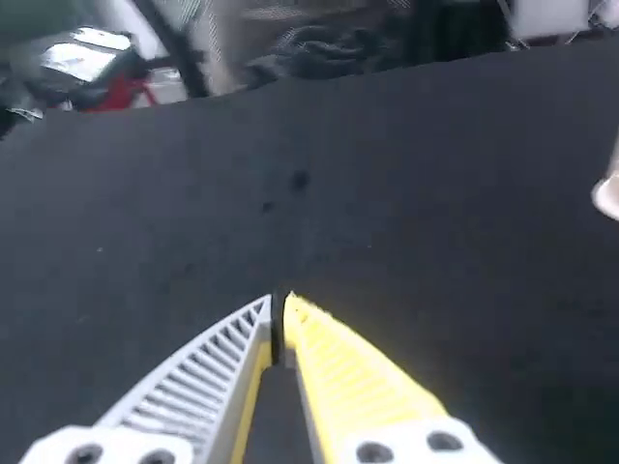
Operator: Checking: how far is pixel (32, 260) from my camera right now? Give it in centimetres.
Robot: 36.7 cm
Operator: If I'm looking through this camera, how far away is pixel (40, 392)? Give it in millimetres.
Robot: 277 mm
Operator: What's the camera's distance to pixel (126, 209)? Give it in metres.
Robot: 0.383 m
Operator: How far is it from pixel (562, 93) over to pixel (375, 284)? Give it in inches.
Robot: 8.9 in
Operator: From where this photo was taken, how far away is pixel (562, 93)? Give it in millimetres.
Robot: 351 mm
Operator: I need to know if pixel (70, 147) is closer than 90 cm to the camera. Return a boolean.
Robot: True
